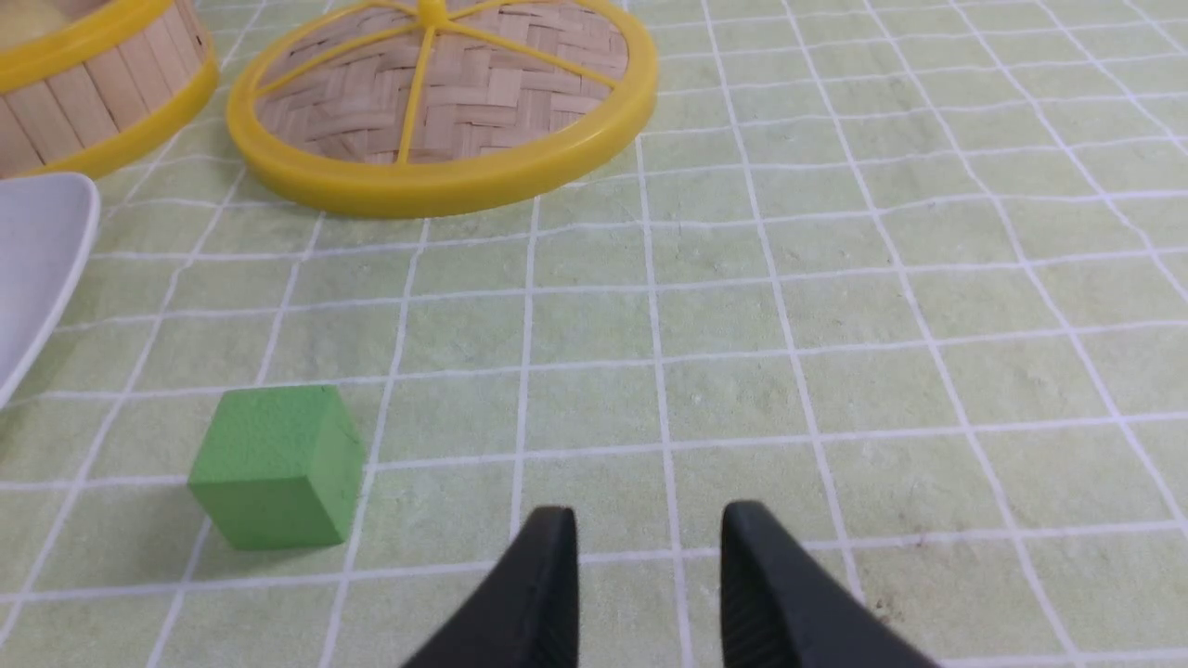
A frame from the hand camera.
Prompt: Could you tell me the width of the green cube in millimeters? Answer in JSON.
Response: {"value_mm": 53}

